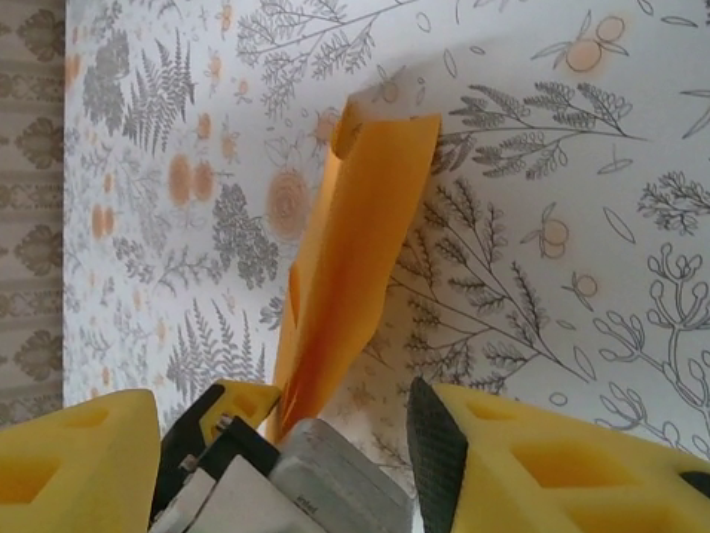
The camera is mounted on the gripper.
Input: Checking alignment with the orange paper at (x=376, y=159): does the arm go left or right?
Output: Right.
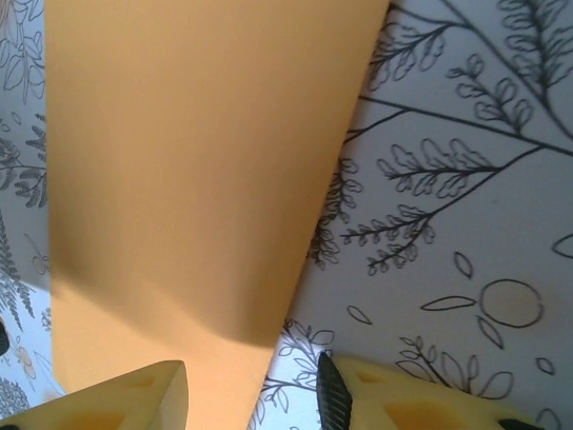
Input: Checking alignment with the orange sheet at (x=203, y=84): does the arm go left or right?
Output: Left.
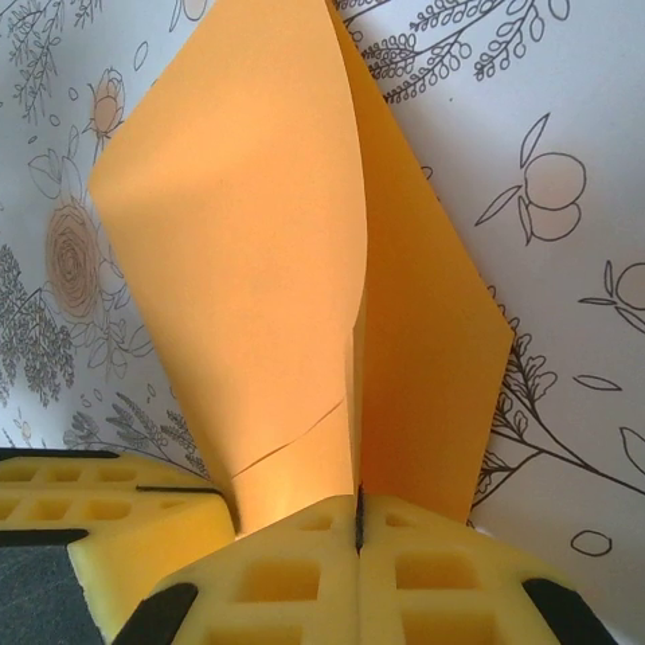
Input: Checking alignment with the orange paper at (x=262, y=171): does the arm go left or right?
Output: Left.
